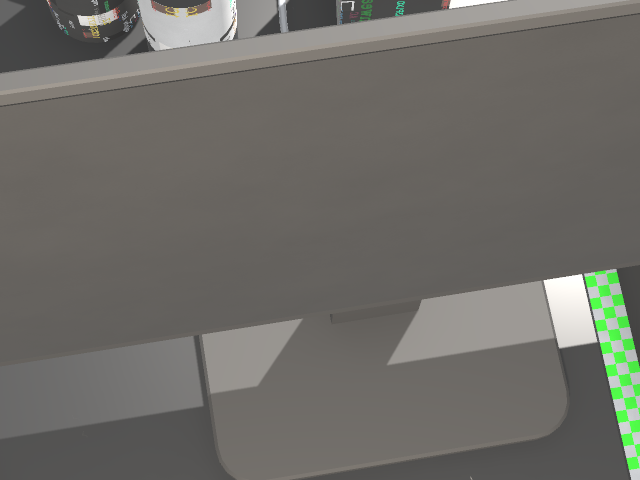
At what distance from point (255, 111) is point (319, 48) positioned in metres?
0.05

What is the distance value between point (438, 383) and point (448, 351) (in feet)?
0.07

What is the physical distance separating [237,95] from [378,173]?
0.12m

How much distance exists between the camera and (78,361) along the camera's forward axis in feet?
2.80

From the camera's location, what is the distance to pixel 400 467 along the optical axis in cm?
83.7

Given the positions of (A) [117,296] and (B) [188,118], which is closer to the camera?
(B) [188,118]

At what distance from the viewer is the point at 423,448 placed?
831mm

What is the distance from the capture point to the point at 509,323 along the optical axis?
856 millimetres

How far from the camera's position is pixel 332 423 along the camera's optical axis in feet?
2.74

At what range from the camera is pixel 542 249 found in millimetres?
737

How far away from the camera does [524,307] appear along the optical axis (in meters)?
0.86

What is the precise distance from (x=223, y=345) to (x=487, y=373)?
16.4 centimetres

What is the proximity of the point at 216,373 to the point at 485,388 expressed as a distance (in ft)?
0.54

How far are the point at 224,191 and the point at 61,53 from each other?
0.39 metres

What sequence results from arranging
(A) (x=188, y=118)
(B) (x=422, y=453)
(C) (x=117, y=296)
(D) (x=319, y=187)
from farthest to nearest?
(B) (x=422, y=453)
(C) (x=117, y=296)
(D) (x=319, y=187)
(A) (x=188, y=118)

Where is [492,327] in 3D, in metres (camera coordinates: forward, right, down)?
(0.855, 0.108, 0.055)

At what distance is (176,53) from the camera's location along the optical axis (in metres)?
0.46

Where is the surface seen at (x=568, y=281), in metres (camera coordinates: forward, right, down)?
(0.876, 0.159, 0.027)

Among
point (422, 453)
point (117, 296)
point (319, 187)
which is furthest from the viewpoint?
point (422, 453)

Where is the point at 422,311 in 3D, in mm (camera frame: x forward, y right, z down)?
(858, 64, 45)

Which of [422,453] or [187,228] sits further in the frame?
[422,453]

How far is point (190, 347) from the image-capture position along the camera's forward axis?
85.8 cm
